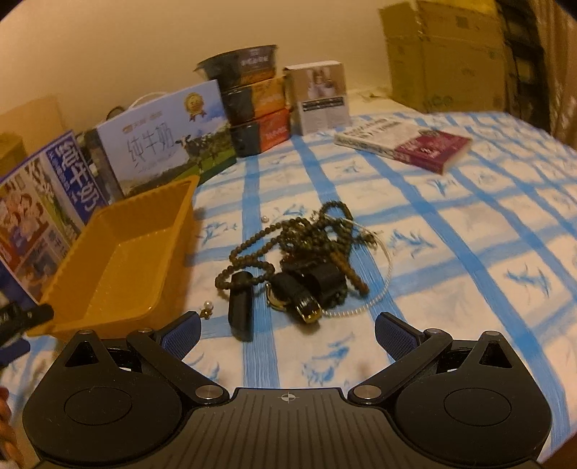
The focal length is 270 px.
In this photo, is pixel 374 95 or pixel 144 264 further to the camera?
pixel 374 95

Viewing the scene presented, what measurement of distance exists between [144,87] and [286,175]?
1.064 m

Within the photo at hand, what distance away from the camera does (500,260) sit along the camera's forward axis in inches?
9.14

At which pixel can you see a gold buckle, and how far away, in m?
(307,307), 0.211 m

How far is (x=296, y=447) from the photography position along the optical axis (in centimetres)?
4.1

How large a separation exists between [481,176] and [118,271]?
0.620 m

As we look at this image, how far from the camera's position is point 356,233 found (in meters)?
0.318

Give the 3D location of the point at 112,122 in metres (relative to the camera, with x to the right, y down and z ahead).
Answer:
(-0.288, -0.208, 0.338)

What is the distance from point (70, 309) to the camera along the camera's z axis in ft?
0.885

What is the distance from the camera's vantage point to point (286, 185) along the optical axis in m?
0.447

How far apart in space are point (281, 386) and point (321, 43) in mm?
1324

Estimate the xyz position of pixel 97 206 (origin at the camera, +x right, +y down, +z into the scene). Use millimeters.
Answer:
(-381, -86, 436)

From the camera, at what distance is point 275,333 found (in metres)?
0.232

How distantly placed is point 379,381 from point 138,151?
0.485 m

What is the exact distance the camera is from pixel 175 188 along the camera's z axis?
384 mm

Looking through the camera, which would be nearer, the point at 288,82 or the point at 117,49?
the point at 288,82

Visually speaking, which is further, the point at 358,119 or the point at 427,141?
the point at 358,119

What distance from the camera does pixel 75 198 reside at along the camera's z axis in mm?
375
